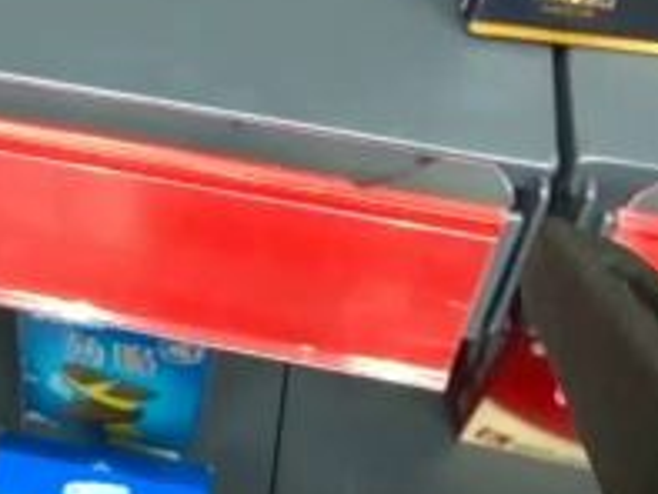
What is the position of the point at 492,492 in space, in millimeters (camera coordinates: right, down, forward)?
(85, 136, 639)

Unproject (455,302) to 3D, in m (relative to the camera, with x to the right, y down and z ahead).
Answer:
(0.023, 0.011, 0.225)

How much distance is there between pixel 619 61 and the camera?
241 millimetres

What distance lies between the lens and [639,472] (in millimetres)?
110

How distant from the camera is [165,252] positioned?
219mm

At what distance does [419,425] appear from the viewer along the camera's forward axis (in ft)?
2.145

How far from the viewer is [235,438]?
62.6cm

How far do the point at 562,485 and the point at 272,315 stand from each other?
461mm

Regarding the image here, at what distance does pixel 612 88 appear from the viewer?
235 millimetres

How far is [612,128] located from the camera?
22.9 centimetres

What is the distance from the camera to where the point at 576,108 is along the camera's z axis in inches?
9.08

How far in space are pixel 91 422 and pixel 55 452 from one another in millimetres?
120

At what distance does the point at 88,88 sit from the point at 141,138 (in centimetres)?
1.5

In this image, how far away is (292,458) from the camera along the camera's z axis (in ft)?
2.053

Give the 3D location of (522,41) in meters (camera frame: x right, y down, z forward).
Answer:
(0.037, -0.042, 0.242)

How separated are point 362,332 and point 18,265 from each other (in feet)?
0.234
